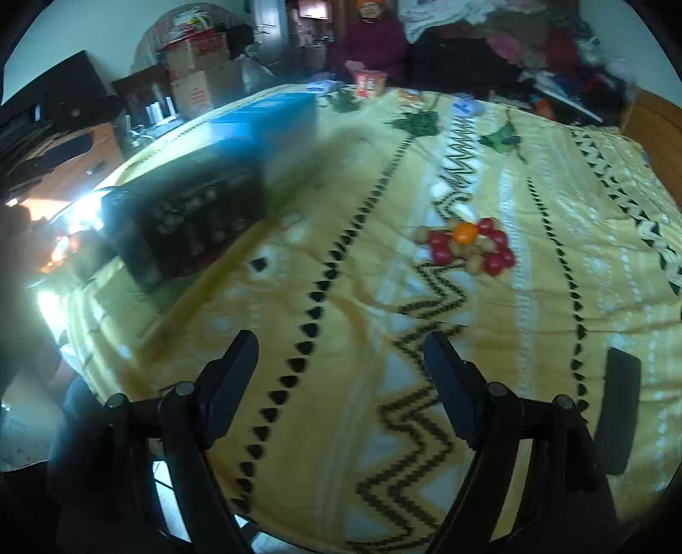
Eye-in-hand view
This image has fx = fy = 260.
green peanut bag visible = N
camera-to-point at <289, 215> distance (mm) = 364
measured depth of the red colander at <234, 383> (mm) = Not found
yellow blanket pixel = <554, 298>
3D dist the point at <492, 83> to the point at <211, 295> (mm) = 1579
